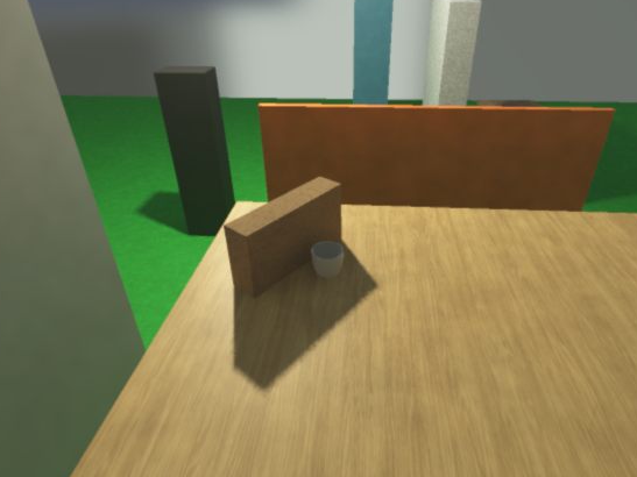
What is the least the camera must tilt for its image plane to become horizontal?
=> 56 degrees.
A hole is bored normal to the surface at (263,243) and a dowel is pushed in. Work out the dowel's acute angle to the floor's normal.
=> 90 degrees.
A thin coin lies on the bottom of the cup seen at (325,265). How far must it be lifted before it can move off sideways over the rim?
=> 0.04 meters.
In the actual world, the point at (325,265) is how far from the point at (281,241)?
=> 0.08 meters.
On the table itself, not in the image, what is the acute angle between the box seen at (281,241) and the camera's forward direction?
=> 42 degrees.
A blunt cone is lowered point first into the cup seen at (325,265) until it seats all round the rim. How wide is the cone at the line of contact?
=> 0.05 meters.
